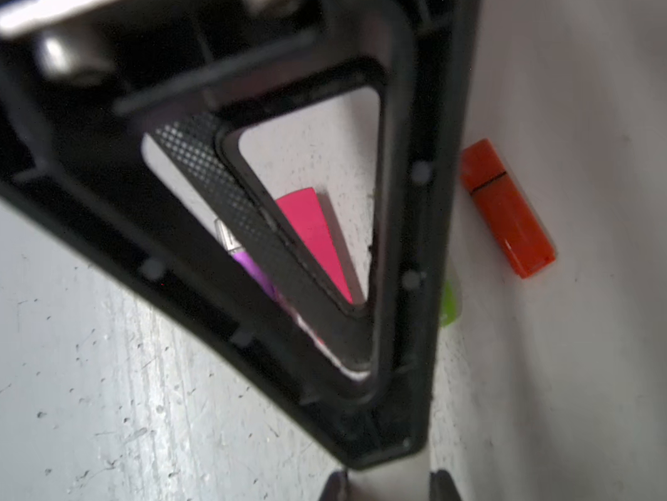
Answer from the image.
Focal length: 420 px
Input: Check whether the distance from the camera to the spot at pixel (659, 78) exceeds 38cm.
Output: no
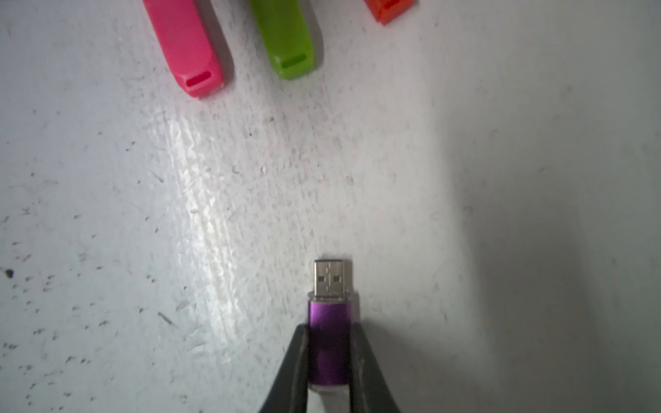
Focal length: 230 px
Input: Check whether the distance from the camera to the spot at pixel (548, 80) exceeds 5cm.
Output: yes
